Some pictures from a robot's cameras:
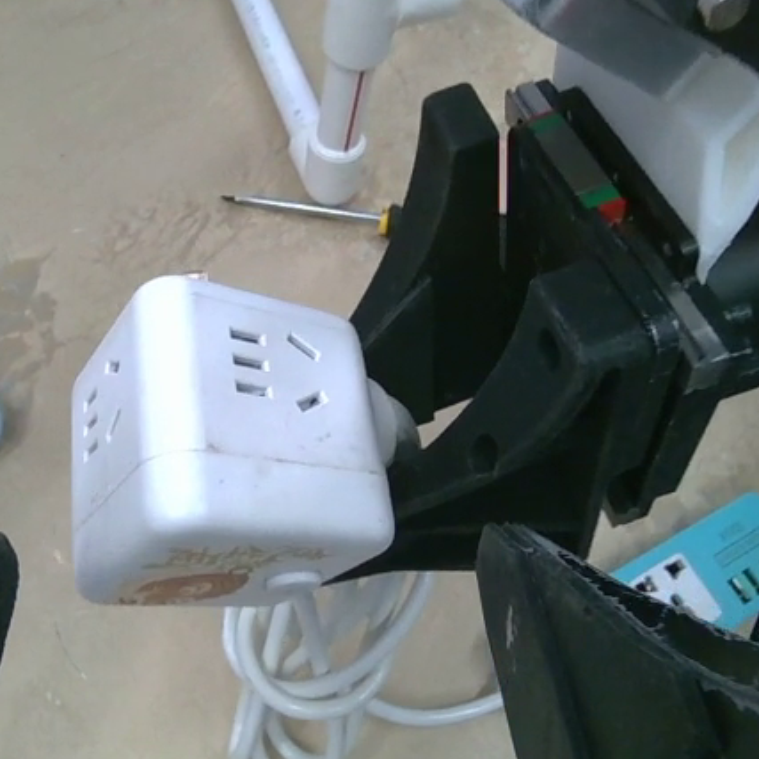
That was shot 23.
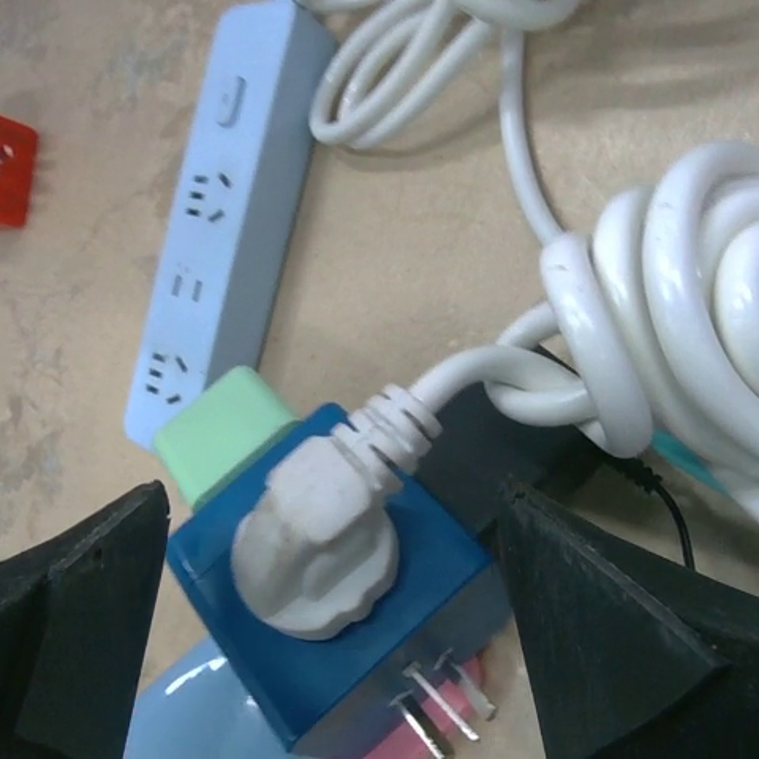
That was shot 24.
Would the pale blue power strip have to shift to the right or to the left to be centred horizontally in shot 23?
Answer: Left.
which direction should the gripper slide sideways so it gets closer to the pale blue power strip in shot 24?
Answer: Left.
